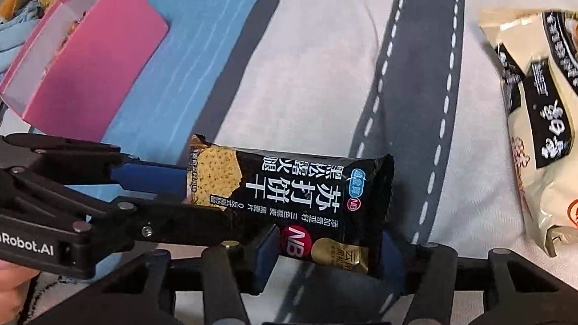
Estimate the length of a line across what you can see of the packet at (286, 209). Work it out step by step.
Physical span ≈ 4.6 cm
Edge pixels: (282, 252), (292, 154)
Apparent span = √((292 − 282)² + (252 − 154)²) = 99 px
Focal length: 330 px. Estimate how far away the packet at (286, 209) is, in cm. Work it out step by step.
Depth = focal length × physical span ÷ apparent span = 330 × 4.6 ÷ 99 = 15.3 cm
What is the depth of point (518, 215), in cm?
15.1
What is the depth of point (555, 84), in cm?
14.5
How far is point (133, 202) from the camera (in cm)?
11.4
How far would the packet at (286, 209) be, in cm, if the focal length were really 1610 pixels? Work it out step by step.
Depth = focal length × physical span ÷ apparent span = 1610 × 4.6 ÷ 99 = 74.8 cm
